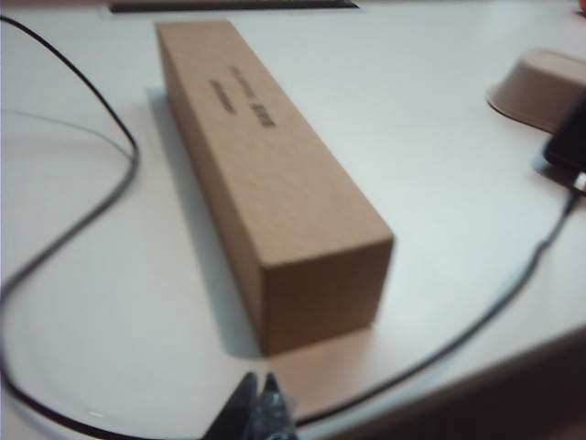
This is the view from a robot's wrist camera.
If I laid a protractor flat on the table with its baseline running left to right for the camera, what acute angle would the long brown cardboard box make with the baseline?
68°
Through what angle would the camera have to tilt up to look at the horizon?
42°
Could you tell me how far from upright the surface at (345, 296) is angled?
4°
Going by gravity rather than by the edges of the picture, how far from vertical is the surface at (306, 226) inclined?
89°
